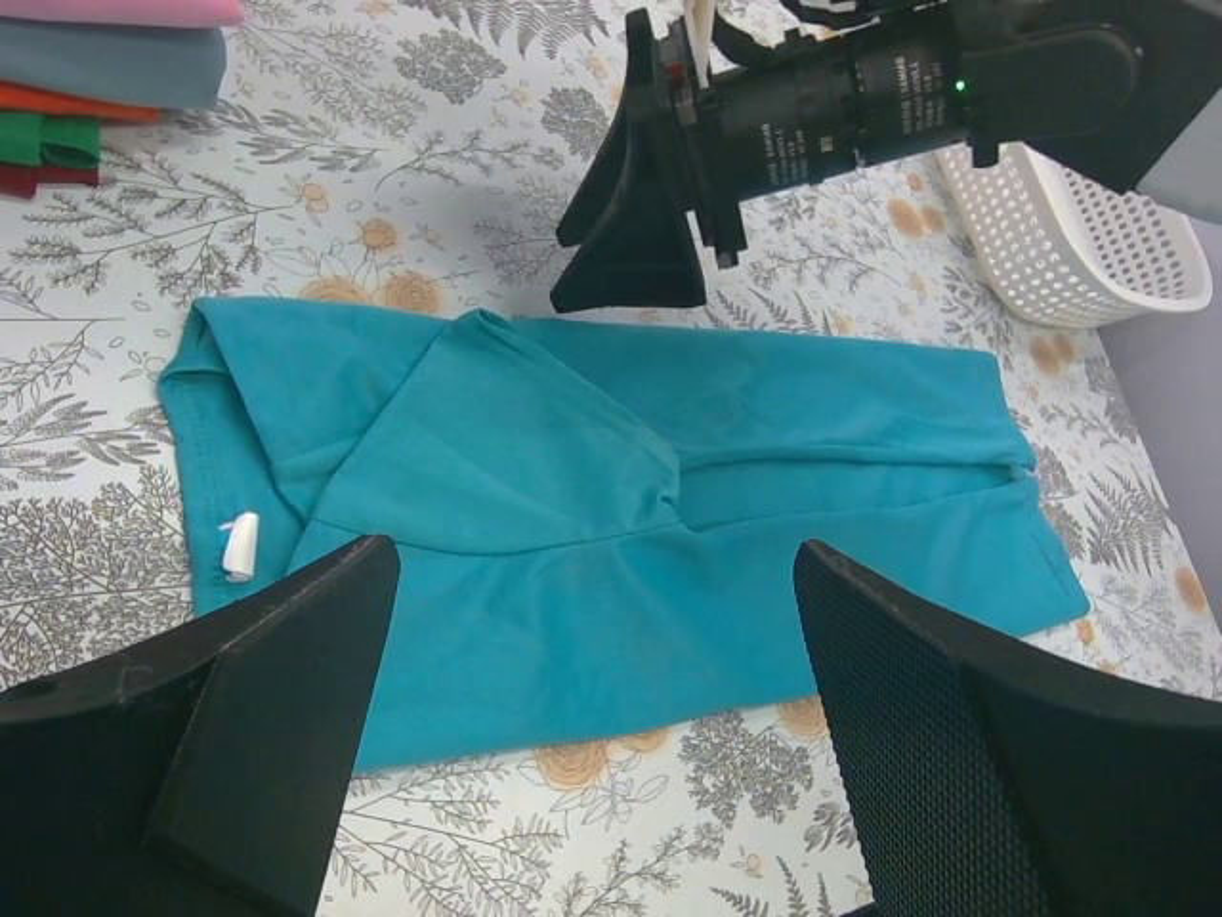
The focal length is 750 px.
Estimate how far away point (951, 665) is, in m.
0.083
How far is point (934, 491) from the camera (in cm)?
52.8
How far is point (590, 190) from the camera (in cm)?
39.0
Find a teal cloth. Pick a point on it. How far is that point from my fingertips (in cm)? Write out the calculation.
Where the fingertips would meet: pixel (589, 556), depth ~ 14.9 cm
Teal cloth: pixel (596, 495), depth ~ 37.3 cm
Forward = object depth - fingertip depth = 37.3 - 14.9 = 22.4 cm
Right of the fingertips ~ 0.2 cm
Down from the fingertips ~ -0.3 cm
Straight-line distance = sqrt(forward**2 + right**2 + down**2) = sqrt(22.4**2 + 0.2**2 + (-0.3)**2) = 22.4 cm
